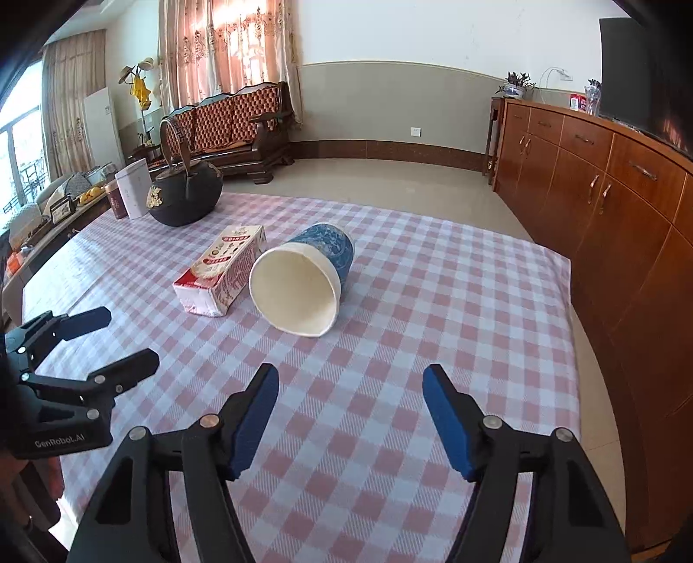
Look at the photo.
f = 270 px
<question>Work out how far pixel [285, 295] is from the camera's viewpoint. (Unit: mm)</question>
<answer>Estimated at 190mm.</answer>
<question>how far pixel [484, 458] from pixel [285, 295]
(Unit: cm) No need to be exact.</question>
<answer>Close to 16cm.</answer>
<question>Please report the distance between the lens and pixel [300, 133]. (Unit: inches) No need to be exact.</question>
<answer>86in or so.</answer>
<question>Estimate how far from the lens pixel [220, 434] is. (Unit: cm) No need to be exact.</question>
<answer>It's roughly 7cm from the lens.</answer>
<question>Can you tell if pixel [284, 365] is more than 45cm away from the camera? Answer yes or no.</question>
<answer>No.</answer>
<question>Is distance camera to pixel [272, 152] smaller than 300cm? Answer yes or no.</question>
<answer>Yes.</answer>
